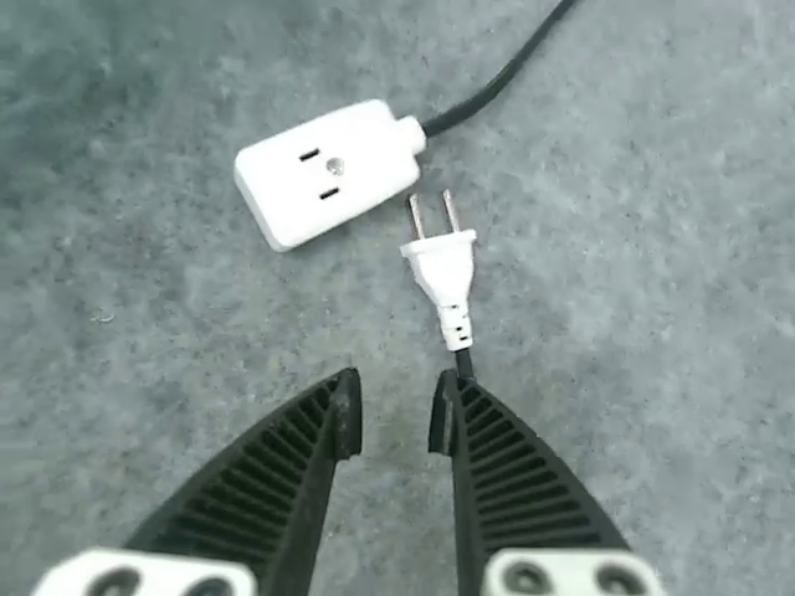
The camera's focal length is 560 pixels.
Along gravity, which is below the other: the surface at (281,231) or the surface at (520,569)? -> The surface at (281,231).
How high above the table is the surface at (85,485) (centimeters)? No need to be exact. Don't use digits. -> Zero centimetres.
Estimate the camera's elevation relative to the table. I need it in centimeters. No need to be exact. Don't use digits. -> Eighteen centimetres.
